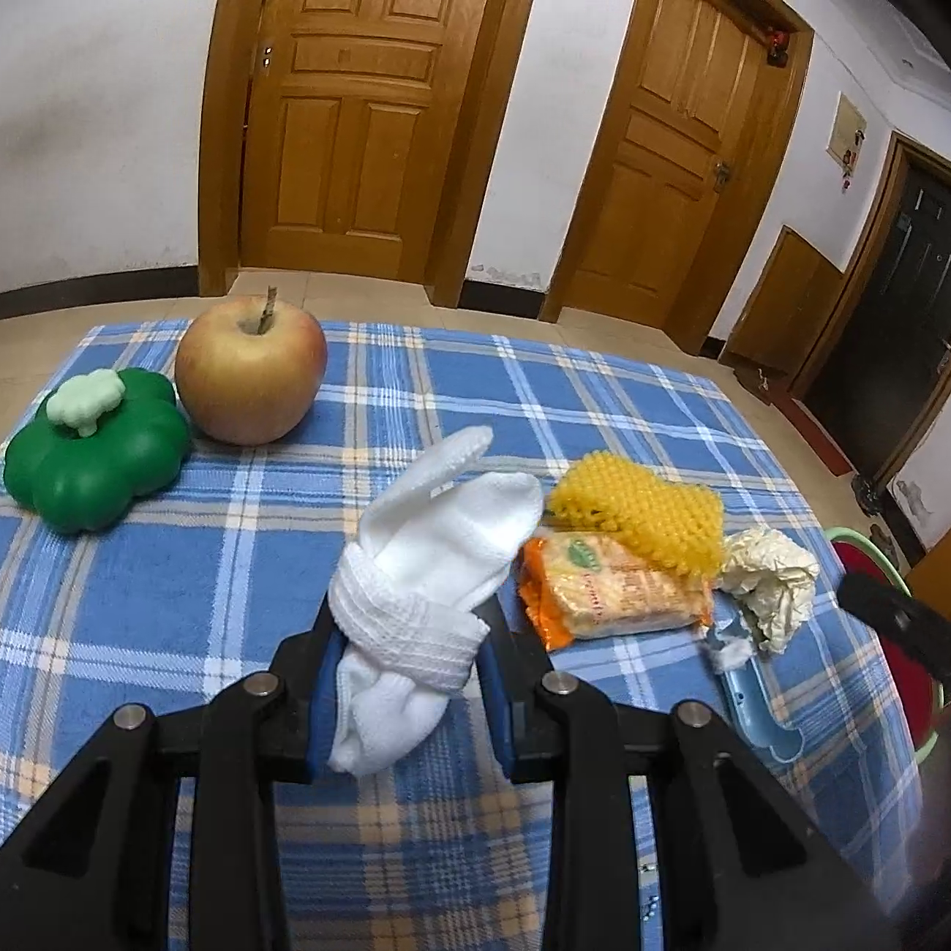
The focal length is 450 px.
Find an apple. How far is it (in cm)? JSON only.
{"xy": [249, 368], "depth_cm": 16.4}
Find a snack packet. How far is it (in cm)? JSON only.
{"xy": [582, 586], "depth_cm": 15.1}
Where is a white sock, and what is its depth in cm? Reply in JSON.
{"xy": [428, 556], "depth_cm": 10.3}
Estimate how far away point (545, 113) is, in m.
1.09
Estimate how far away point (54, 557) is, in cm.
13.6
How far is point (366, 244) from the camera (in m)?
1.62
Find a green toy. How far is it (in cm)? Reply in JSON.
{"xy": [78, 480], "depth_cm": 13.8}
